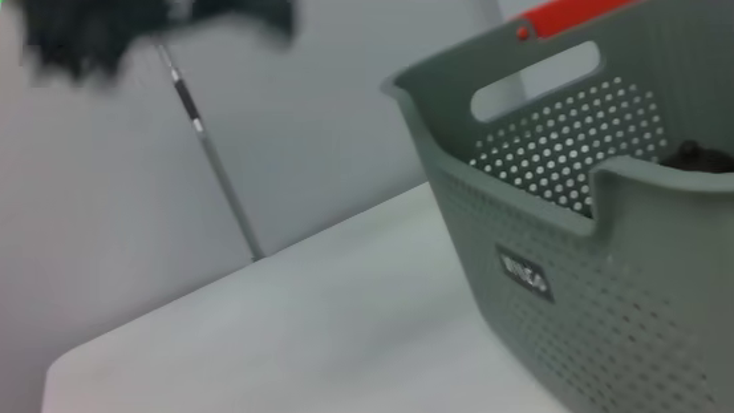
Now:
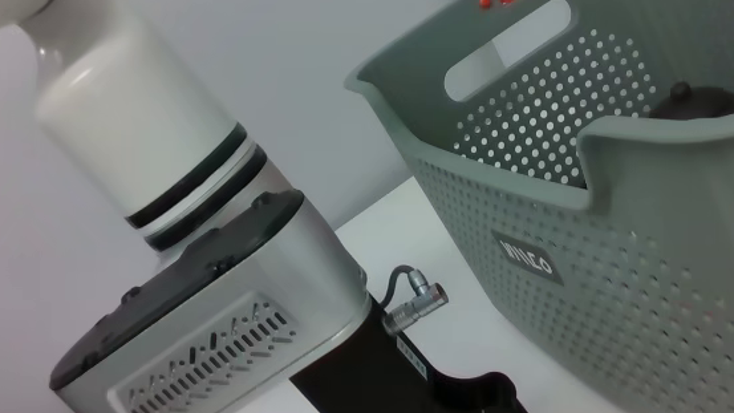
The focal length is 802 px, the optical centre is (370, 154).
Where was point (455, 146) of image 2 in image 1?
[472, 162]
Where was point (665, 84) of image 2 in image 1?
[676, 139]
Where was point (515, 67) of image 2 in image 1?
[539, 98]
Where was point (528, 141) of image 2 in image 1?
[540, 169]
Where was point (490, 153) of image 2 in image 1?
[503, 174]
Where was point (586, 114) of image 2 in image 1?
[597, 154]
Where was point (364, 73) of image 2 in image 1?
[400, 80]
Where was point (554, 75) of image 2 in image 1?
[574, 112]
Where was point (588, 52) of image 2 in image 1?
[609, 97]
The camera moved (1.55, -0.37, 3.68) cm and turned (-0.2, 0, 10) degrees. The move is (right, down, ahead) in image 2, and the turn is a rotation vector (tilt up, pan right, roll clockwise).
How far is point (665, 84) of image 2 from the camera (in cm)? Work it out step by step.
Same point in image 1: (676, 139)
Lens distortion: small
With the camera's turn undone = (676, 139) rotated by (0.2, 0, -10) degrees = (669, 83)
Parallax in x = 669 - 665 = 4 px, too small to triangulate
Depth: about 59.7 cm
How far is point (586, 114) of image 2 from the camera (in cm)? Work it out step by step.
Same point in image 1: (597, 154)
Lens distortion: small
With the camera's turn undone = (597, 154) rotated by (0.2, 0, -10) degrees = (593, 112)
Parallax in x = 593 - 586 = 7 px, too small to triangulate
Depth: about 59.1 cm
